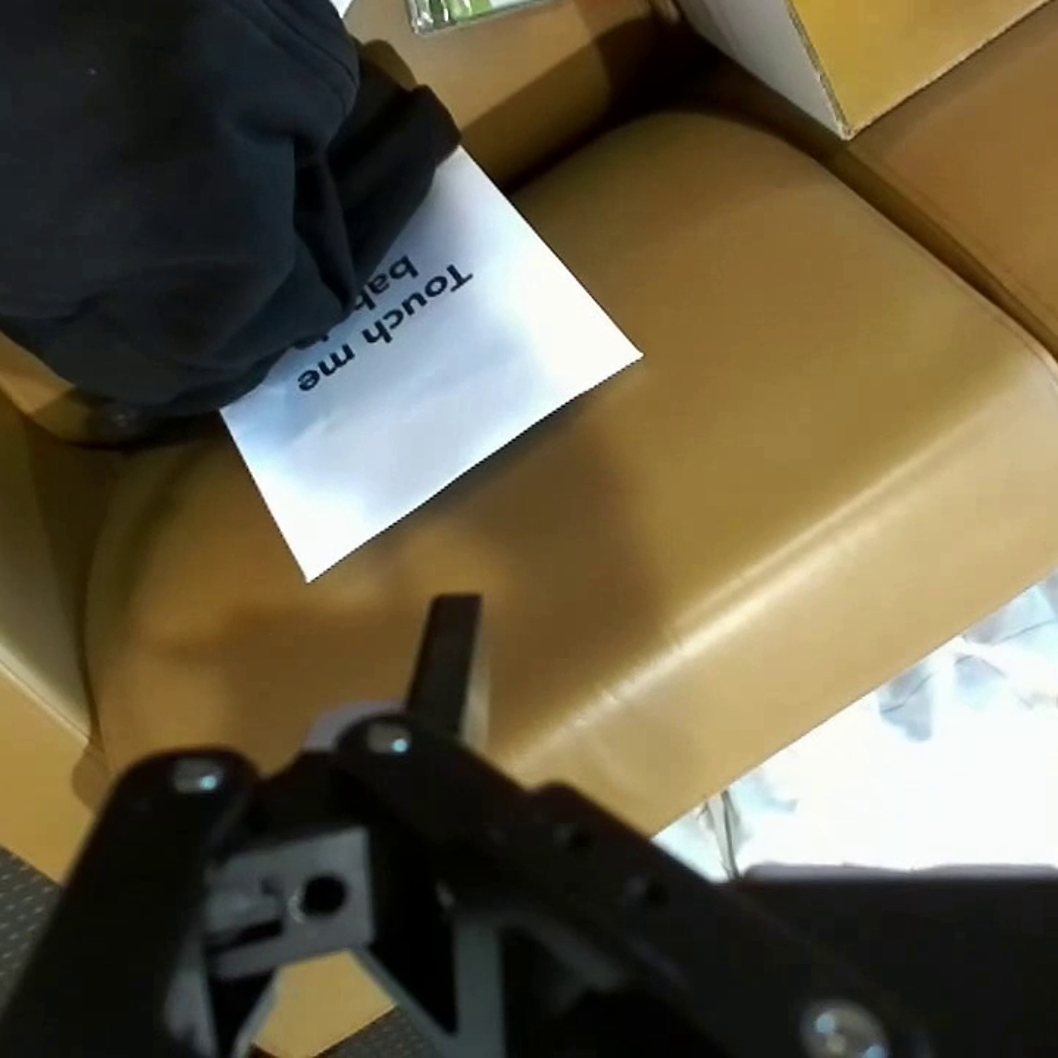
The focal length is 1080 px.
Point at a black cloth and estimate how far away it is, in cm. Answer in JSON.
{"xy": [122, 174], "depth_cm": 51.4}
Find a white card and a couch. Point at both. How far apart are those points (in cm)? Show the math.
White card: pixel (475, 343), depth ≈ 64.6 cm
Couch: pixel (977, 313), depth ≈ 59.4 cm
Difference across the image ≈ 28.2 cm
Depth difference = 64.6 − 59.4 = 5.2 cm
Straight-line distance = √(difference across the image² + depth difference²) = √(28.2² + 5.2²) = 28.7 cm
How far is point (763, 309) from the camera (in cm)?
63.3
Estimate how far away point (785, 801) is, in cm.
92.5
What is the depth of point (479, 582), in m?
0.604
